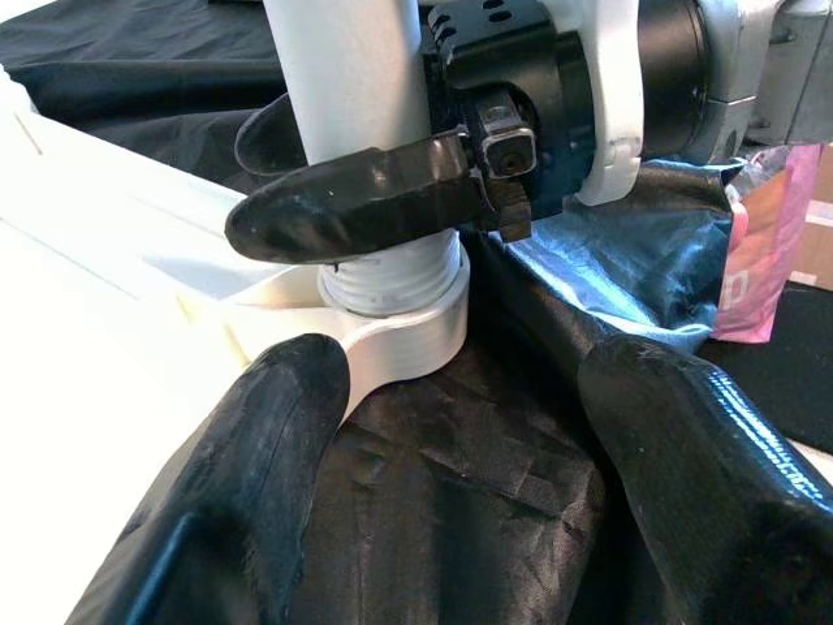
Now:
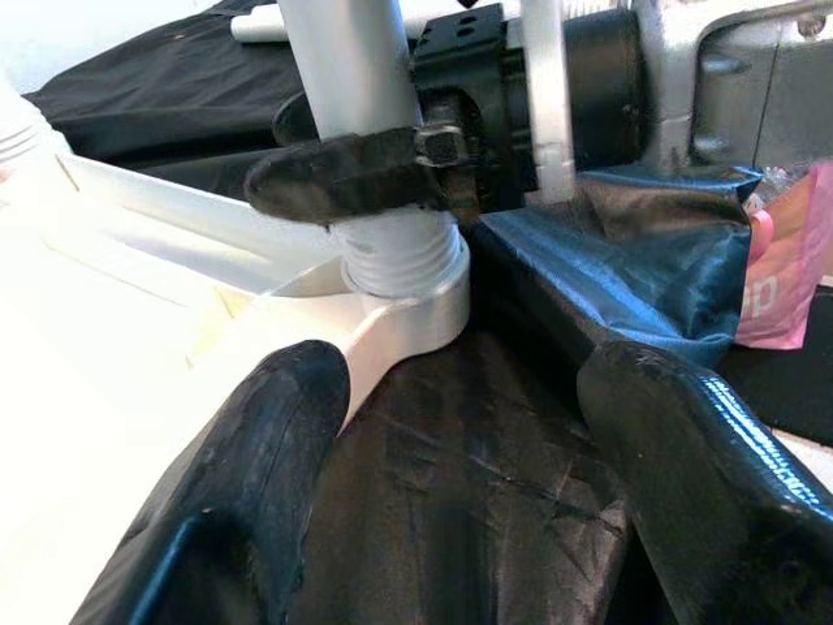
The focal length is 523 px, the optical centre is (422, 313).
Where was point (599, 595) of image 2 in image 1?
[553, 600]
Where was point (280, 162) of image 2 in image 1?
moved
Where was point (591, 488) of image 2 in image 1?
[552, 487]
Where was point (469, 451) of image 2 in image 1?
[422, 443]
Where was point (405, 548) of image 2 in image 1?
[346, 549]
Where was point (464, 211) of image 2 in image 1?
moved
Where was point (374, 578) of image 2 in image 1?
[310, 582]
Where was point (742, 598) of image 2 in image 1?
on the gripper
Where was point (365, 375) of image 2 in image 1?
hidden
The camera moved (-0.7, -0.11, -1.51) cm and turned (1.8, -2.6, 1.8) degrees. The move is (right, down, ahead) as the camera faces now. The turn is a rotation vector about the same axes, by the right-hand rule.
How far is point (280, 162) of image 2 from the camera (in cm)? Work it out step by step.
In image 1: it moved, so can't triangulate
Depth ≈ 15.2 cm
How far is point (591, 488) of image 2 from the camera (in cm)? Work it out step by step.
In image 1: (552, 487)
Lens distortion: small
With the camera's turn undone = (552, 487) rotated by (-1.8, 2.6, -1.8) degrees = (585, 503)
Parallax in y = 503 - 488 = 15 px
Pixels from centre = 503 - 313 = 190 px
Depth = (focal length × move down - pixels from centre × move ahead) / parallax = (523 × (-0.11) - 190 × (-1.51)) / 15 = (-57.53 - (-286.9)) / 15 = 229.37 / 15 = 15.3 cm
